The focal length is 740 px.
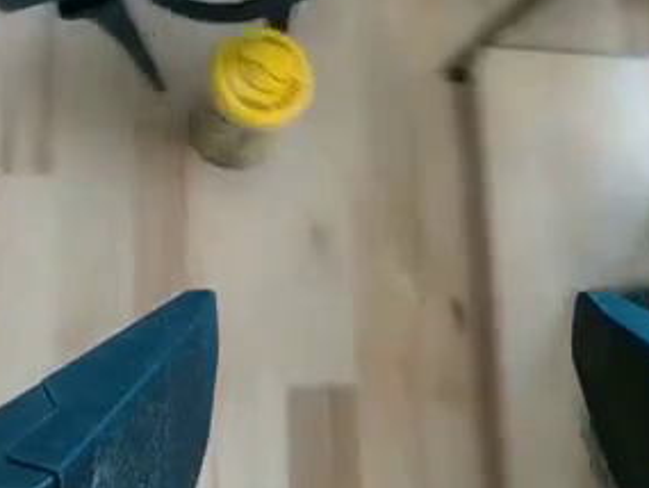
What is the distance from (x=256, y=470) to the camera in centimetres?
43.1

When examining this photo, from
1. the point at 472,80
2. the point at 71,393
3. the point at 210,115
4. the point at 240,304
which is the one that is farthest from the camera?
the point at 472,80

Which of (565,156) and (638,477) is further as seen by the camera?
(565,156)

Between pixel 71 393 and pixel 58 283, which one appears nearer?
pixel 71 393

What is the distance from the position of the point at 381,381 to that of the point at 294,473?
74mm

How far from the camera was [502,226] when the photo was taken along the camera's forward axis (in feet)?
1.44

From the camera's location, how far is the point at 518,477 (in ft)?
1.39

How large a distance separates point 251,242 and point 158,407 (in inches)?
14.37

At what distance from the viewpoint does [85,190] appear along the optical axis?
1.387 feet

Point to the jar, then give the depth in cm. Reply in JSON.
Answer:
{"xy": [256, 90], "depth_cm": 34.0}

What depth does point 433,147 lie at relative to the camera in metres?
0.48

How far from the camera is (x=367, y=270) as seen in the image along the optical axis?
0.46 meters

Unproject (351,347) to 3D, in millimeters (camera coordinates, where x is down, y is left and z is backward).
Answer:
(62, -17, -453)

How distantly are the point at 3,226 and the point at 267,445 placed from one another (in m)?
0.19

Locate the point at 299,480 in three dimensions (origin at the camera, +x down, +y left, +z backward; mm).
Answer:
(136, 14, -437)

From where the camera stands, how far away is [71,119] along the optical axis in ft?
1.40

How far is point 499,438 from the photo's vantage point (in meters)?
0.47

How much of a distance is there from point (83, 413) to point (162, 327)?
0.93 inches
